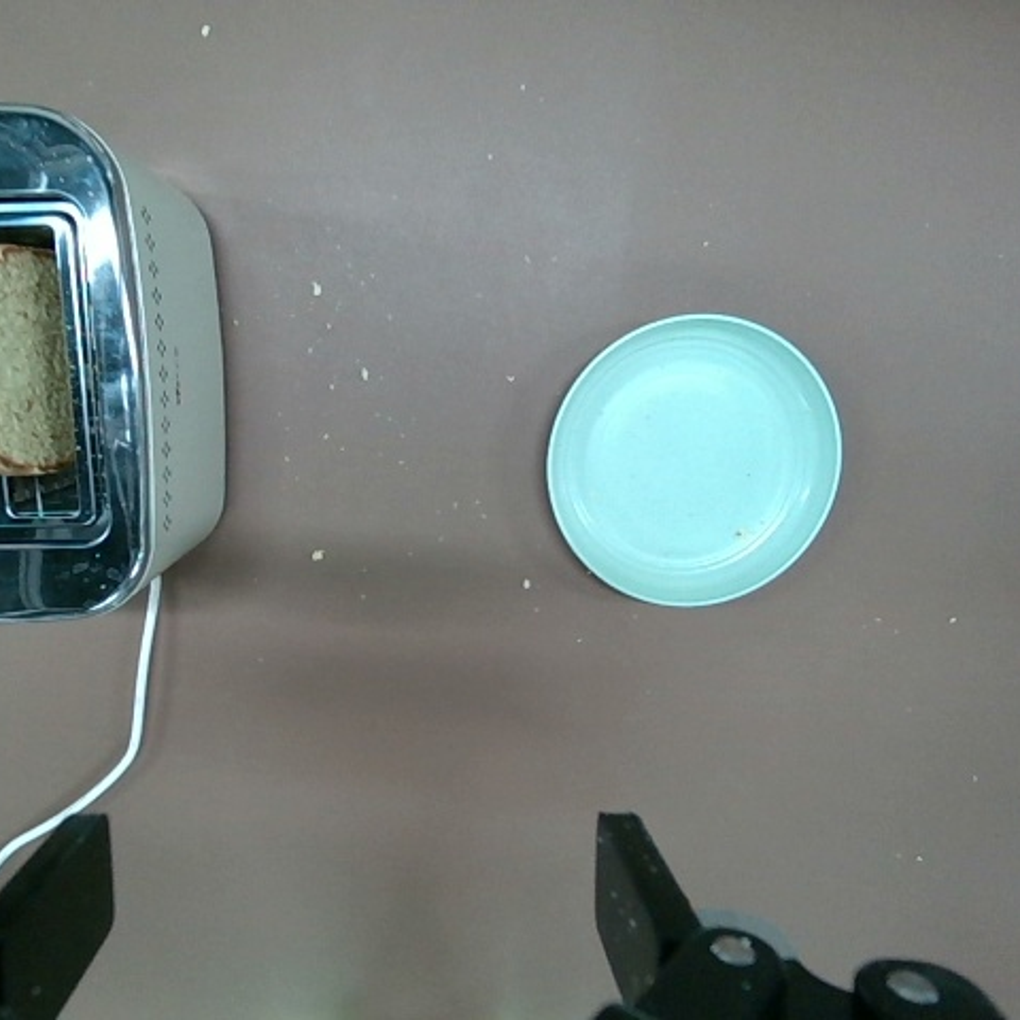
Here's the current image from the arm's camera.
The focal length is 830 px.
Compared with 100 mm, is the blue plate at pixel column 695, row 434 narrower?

No

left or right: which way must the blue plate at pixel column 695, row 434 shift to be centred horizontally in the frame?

left

